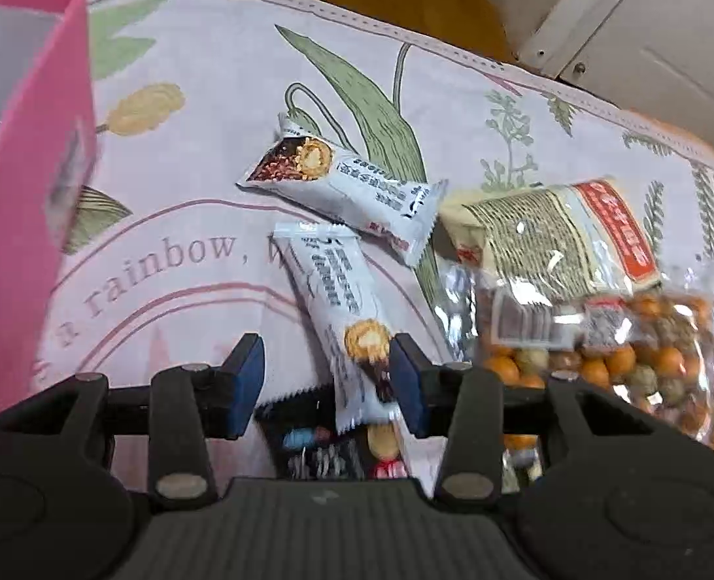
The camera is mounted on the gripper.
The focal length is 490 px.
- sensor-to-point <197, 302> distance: 0.215 meters
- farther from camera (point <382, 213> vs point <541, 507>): point <382, 213>
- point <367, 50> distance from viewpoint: 0.327 meters
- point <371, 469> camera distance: 0.201 meters
